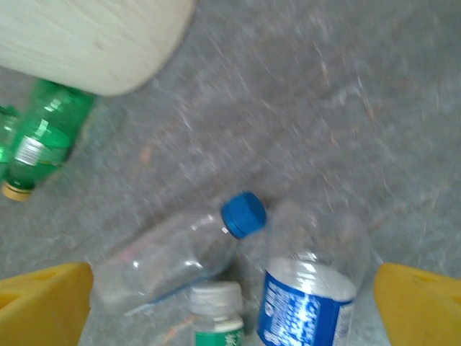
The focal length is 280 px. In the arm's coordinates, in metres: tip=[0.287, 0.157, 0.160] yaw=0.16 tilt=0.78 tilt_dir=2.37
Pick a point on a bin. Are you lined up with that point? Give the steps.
Bin: at (94, 43)
Spot straight below the gripper: (310, 247)
Error right in the image ≈ -0.167 m
Error up in the image ≈ 0.165 m
Image right, in the arm's axes = (cos(yaw), sin(yaw)) = (cos(0.16), sin(0.16)) = (0.987, 0.159)
Image up, in the arm's axes = (-sin(yaw), cos(yaw)) = (-0.159, 0.987)
Move = error right * image right + error up * image up = -0.167 * (0.987, 0.159) + 0.165 * (-0.159, 0.987) = (-0.191, 0.136) m
Target = tip + move = (0.287, 0.157) + (-0.191, 0.136) = (0.096, 0.293) m
Distance to move = sqrt((-0.191)^2 + 0.136^2) = 0.234 m
Lined up (within 0.02 m)? 0.234 >= 0.02, so no
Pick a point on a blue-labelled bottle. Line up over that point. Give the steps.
Blue-labelled bottle: at (310, 295)
Spot straight below the gripper: (310, 247)
Error right in the image ≈ 0.002 m
Error up in the image ≈ -0.025 m
Image right, in the arm's axes = (cos(yaw), sin(yaw)) = (cos(0.16), sin(0.16)) = (0.987, 0.159)
Image up, in the arm's axes = (-sin(yaw), cos(yaw)) = (-0.159, 0.987)
Move = error right * image right + error up * image up = 0.002 * (0.987, 0.159) + (-0.025) * (-0.159, 0.987) = (0.006, -0.024) m
Target = tip + move = (0.287, 0.157) + (0.006, -0.024) = (0.293, 0.133) m
Distance to move = sqrt(0.006^2 + (-0.024)^2) = 0.025 m
Lined up before moving (within 0.02 m)? 0.025 >= 0.02, so no
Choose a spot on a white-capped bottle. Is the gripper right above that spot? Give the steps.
White-capped bottle: at (216, 321)
Spot straight below the gripper: (310, 247)
Error right in the image ≈ -0.074 m
Error up in the image ≈ -0.058 m
Image right, in the arm's axes = (cos(yaw), sin(yaw)) = (cos(0.16), sin(0.16)) = (0.987, 0.159)
Image up, in the arm's axes = (-sin(yaw), cos(yaw)) = (-0.159, 0.987)
Move = error right * image right + error up * image up = -0.074 * (0.987, 0.159) + (-0.058) * (-0.159, 0.987) = (-0.064, -0.069) m
Target = tip + move = (0.287, 0.157) + (-0.064, -0.069) = (0.223, 0.088) m
Distance to move = sqrt((-0.064)^2 + (-0.069)^2) = 0.094 m
Lined up (within 0.02 m)? 0.094 >= 0.02, so no
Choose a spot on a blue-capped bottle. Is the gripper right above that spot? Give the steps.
Blue-capped bottle: at (162, 266)
Spot straight below the gripper: (310, 247)
Error right in the image ≈ -0.109 m
Error up in the image ≈ -0.019 m
Image right, in the arm's axes = (cos(yaw), sin(yaw)) = (cos(0.16), sin(0.16)) = (0.987, 0.159)
Image up, in the arm's axes = (-sin(yaw), cos(yaw)) = (-0.159, 0.987)
Move = error right * image right + error up * image up = -0.109 * (0.987, 0.159) + (-0.019) * (-0.159, 0.987) = (-0.105, -0.036) m
Target = tip + move = (0.287, 0.157) + (-0.105, -0.036) = (0.182, 0.121) m
Distance to move = sqrt((-0.105)^2 + (-0.036)^2) = 0.111 m
Lined up (within 0.02 m)? 0.111 >= 0.02, so no
